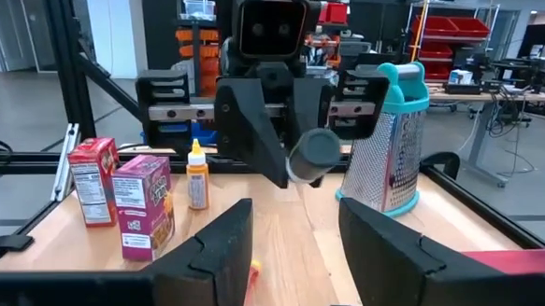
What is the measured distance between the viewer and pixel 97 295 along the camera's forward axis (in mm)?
34

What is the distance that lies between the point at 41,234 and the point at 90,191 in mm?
98

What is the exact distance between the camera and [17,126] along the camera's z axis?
322.1cm

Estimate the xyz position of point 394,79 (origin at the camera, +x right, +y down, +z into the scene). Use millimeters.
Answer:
(183, -110, 458)

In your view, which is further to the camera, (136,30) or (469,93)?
(136,30)

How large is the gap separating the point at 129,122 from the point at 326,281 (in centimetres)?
380.9

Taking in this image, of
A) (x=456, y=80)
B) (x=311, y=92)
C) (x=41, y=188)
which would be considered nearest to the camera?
(x=311, y=92)

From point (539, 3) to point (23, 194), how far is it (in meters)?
6.83

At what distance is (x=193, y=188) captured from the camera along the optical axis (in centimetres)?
49.3

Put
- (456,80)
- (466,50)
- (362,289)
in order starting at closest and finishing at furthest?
(362,289), (456,80), (466,50)

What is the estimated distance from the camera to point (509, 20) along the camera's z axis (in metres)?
4.76

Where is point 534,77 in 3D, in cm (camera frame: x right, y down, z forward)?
(212.4, -61.1, 249.6)

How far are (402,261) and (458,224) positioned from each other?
1.728 feet

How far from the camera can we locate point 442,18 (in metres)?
4.50

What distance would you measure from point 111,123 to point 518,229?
3947 mm

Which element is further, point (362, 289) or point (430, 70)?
point (430, 70)

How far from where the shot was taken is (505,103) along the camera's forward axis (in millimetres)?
2734

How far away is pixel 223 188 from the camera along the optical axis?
0.59m

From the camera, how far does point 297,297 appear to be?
13.51 inches

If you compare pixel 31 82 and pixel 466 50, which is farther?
pixel 31 82

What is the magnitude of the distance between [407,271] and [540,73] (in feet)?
10.64

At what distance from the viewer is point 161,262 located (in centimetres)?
6.1

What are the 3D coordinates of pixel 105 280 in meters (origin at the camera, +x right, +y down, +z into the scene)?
(-0.019, 0.015, 0.034)
